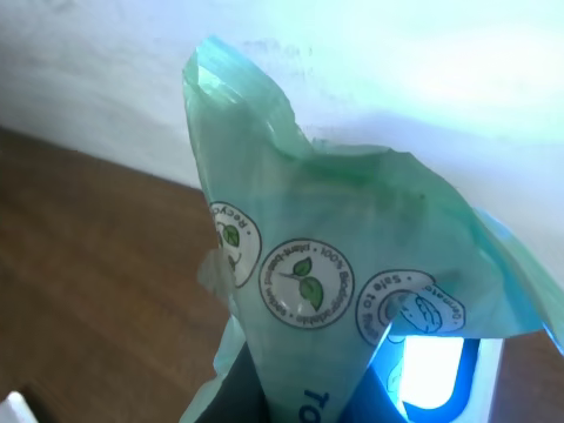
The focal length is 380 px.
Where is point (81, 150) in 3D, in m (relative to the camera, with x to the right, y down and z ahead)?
(-0.260, -0.079, 0.506)

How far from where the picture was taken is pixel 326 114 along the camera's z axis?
0.759 feet

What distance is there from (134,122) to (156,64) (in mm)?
99

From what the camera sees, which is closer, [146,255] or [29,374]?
[29,374]

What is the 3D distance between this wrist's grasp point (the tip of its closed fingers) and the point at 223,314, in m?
0.191

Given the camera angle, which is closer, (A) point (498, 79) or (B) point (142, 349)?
(A) point (498, 79)

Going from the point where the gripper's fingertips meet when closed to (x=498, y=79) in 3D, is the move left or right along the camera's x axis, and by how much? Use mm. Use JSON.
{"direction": "right", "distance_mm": 90}

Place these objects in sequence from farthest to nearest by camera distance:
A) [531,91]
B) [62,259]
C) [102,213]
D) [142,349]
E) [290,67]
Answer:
[102,213]
[62,259]
[142,349]
[290,67]
[531,91]

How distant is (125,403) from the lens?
0.247 meters

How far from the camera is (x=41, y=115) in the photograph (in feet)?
1.635

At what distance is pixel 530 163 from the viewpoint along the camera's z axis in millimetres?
178

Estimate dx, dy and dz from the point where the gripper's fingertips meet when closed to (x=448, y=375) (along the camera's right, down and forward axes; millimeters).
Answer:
(60, 29, 49)

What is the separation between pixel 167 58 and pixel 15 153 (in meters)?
0.404

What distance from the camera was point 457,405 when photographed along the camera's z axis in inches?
5.43

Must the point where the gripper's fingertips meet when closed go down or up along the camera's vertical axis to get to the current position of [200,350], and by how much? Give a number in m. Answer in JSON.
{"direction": "down", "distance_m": 0.060}

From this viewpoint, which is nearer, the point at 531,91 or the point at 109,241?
the point at 531,91

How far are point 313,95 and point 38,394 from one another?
10.75 inches

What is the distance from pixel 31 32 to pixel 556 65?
16.42 inches

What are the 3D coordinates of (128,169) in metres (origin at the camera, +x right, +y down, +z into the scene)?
(-0.176, -0.048, 0.447)

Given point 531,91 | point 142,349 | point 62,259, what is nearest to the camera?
point 531,91

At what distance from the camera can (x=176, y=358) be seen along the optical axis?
26.1 centimetres

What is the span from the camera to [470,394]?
0.454 feet

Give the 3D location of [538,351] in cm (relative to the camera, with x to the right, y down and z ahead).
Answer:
(14.3, 7.9, 20.5)

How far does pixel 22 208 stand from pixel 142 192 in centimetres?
15.3

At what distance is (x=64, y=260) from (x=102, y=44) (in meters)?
0.196

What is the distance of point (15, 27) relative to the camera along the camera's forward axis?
370 mm

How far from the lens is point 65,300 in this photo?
326 mm
